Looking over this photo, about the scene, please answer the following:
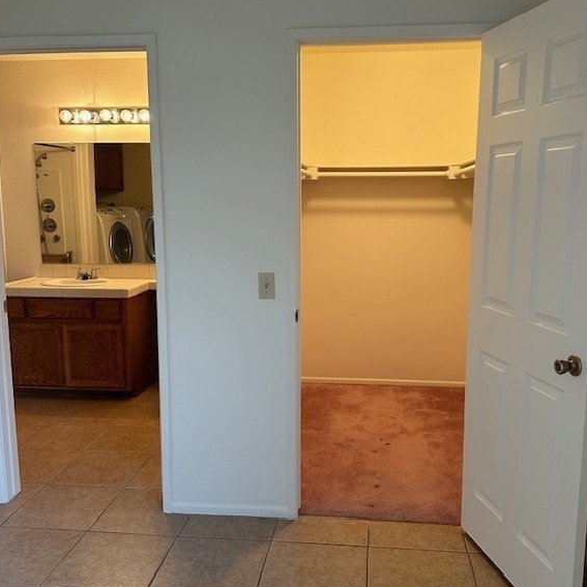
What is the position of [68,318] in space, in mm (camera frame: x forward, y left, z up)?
(3863, 1548, -171)

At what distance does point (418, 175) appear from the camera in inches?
152

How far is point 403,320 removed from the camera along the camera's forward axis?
418cm

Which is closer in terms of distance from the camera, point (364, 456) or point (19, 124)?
point (364, 456)

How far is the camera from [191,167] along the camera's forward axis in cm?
229

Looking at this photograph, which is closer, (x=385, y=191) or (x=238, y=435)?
(x=238, y=435)

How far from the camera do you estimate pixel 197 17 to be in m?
2.20

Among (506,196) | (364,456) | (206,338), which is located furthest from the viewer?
(364,456)

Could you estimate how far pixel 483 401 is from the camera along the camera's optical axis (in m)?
2.12

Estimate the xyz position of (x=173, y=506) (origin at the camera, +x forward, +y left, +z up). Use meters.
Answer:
(2.52, 0.54, -0.96)

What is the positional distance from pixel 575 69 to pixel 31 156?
3940mm

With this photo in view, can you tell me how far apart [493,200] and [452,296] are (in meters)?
2.17

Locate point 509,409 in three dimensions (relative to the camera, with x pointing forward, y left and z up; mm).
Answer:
(1957, -771, -413)

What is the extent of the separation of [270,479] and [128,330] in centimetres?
185

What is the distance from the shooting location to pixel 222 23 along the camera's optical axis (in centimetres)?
219

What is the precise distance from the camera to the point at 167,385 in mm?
2447

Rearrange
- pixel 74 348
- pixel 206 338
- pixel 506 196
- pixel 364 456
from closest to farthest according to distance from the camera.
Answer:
pixel 506 196
pixel 206 338
pixel 364 456
pixel 74 348

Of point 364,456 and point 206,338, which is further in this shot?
point 364,456

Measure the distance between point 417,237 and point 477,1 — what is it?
2.13 m

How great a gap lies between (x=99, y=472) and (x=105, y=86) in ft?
9.41

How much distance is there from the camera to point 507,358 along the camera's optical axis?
1962mm

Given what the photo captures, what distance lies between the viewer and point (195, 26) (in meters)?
2.21

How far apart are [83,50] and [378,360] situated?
9.55 feet
